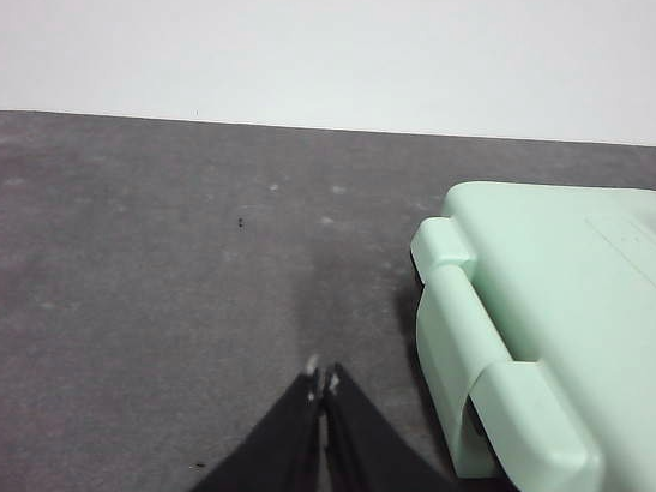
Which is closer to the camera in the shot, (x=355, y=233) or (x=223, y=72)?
(x=355, y=233)

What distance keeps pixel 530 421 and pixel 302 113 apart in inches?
22.35

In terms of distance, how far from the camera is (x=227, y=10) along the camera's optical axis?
629mm

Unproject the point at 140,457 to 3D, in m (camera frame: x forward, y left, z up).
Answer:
(0.252, 0.087, -0.098)

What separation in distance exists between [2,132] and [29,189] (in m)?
0.165

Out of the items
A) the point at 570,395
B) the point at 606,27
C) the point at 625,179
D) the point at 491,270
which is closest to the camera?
the point at 570,395

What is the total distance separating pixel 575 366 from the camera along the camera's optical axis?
0.669 feet

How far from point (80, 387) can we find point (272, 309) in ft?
0.405

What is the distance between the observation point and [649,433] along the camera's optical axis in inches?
6.88

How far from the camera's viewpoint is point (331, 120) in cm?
70.7

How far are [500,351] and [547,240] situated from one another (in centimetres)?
8.7

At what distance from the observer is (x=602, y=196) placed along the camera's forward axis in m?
0.348

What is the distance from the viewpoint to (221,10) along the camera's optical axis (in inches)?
24.74

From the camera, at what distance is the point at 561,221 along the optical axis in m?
0.310

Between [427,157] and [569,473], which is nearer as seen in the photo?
[569,473]

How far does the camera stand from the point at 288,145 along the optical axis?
640mm

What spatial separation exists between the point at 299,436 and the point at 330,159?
1.785 ft

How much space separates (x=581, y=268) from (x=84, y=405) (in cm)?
25.5

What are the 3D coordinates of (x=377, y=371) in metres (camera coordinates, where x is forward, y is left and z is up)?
(0.317, -0.029, -0.073)

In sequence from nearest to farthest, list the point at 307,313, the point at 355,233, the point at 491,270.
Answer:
the point at 491,270, the point at 307,313, the point at 355,233

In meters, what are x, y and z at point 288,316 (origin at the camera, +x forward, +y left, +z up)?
(0.356, 0.026, -0.046)

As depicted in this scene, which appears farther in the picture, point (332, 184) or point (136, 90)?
point (136, 90)

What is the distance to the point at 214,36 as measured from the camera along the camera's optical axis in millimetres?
641
